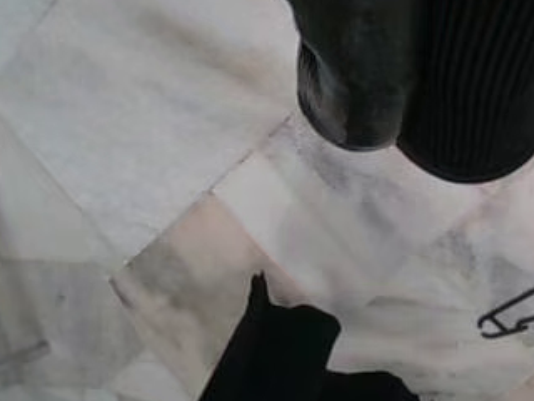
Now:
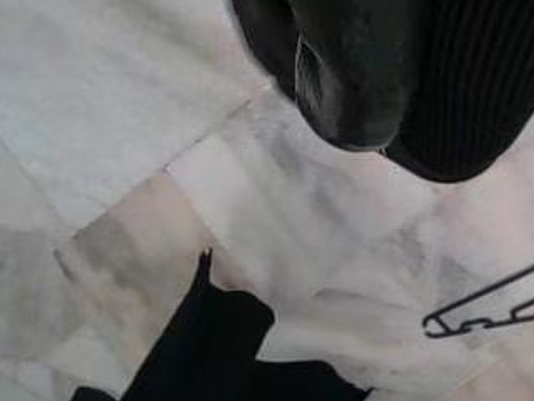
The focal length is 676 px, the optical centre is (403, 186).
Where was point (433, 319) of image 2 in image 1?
[488, 320]
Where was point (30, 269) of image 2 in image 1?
[89, 299]
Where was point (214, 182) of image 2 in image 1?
[260, 201]
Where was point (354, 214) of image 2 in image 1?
[402, 221]
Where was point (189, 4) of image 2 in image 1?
[222, 27]
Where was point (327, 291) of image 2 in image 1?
[380, 299]
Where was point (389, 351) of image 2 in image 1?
[447, 355]
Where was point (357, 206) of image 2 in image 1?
[404, 213]
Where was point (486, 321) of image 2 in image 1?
out of view
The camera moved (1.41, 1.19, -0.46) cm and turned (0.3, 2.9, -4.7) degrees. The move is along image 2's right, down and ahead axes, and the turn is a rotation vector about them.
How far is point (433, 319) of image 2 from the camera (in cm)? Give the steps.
Same point in image 1: (488, 320)
Lens distortion: small
Corrected for the turn = (488, 320) rotated by (-0.3, -2.9, 4.7) degrees = (442, 328)
Disparity in x = 442 − 433 = 9 px, too small to triangulate
Estimated depth ≈ 104.9 cm
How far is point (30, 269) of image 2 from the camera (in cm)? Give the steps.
Same point in image 1: (89, 299)
Lens distortion: small
Corrected for the turn = (89, 299) rotated by (-0.3, -2.9, 4.7) degrees = (37, 277)
Disparity in y = 277 − 269 = 8 px, too small to triangulate
Estimated depth ≈ 111.2 cm
